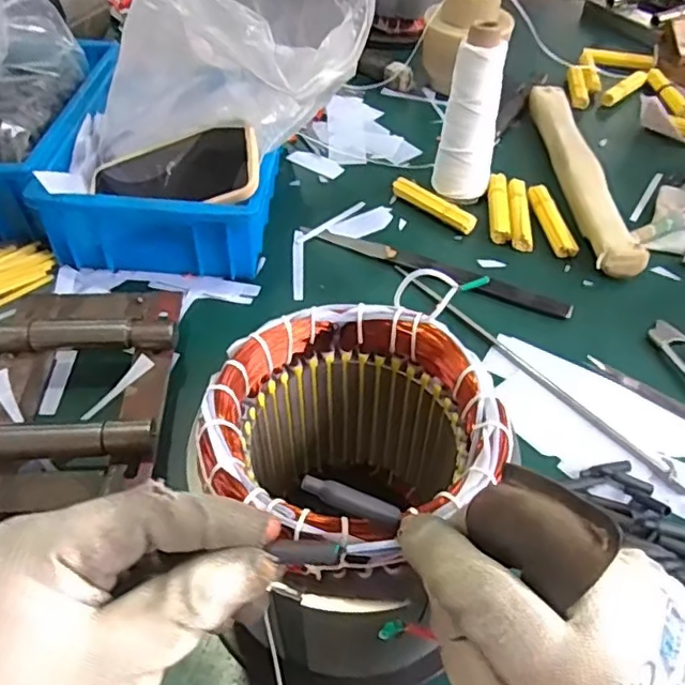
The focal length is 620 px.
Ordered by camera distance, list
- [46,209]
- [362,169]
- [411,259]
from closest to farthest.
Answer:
[46,209], [411,259], [362,169]

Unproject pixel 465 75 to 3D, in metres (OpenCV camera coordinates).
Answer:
(0.119, -0.259, 0.604)

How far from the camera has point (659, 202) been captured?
2.206 ft

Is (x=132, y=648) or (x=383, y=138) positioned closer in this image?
(x=132, y=648)

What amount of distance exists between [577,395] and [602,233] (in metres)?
0.181

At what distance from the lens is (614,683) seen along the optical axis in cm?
17.3

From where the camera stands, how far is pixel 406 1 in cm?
95.5

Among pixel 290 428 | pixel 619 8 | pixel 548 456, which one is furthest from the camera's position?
pixel 619 8

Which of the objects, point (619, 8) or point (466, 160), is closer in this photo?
point (466, 160)

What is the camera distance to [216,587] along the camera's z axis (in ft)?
0.667

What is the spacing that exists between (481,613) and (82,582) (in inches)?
4.81

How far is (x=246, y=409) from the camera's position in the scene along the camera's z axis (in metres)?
0.309

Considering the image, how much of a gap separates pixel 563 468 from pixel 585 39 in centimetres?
89.9

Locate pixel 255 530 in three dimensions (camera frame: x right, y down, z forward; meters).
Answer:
(-0.029, 0.064, 0.210)

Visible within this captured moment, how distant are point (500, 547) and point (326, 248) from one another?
17.92 inches

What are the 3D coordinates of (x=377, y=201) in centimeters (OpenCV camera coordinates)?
(3.8, -15.2, 67.3)

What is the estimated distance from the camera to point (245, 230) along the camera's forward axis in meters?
0.544

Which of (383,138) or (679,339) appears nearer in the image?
(679,339)

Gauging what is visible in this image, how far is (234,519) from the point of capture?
0.208m

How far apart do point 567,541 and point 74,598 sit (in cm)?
15.3

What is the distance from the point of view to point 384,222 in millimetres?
649

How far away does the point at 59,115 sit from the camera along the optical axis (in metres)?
0.605

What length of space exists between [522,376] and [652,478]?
0.121m
